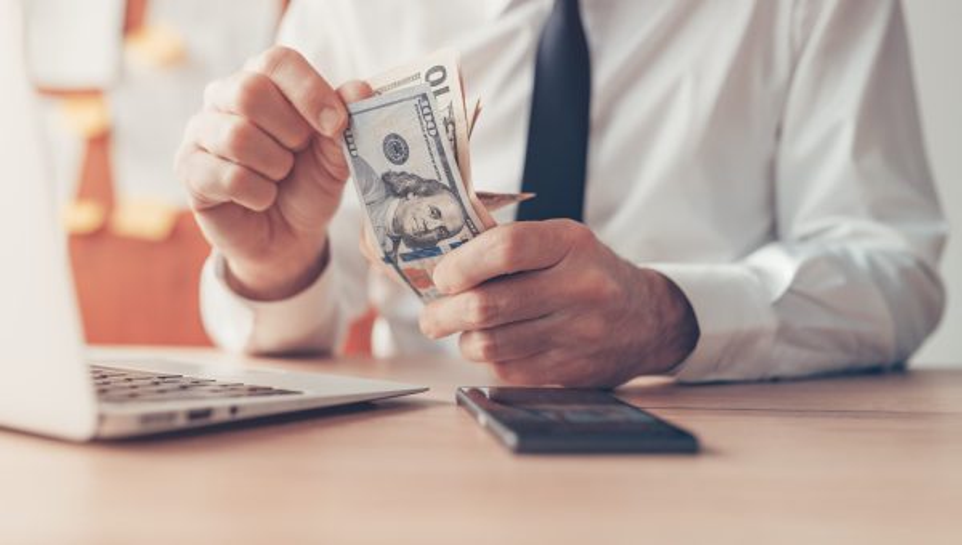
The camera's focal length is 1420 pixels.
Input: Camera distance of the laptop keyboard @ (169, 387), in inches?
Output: It's about 28.0 inches away.
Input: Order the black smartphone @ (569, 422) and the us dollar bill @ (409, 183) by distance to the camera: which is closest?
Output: Closer: the black smartphone
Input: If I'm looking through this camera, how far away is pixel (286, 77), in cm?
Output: That's 83.0 centimetres.
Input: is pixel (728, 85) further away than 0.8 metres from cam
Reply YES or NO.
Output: YES.
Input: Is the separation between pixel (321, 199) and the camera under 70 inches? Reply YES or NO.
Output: YES.
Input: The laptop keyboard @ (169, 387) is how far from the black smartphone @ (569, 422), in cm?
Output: Straight line: 20.6 centimetres.
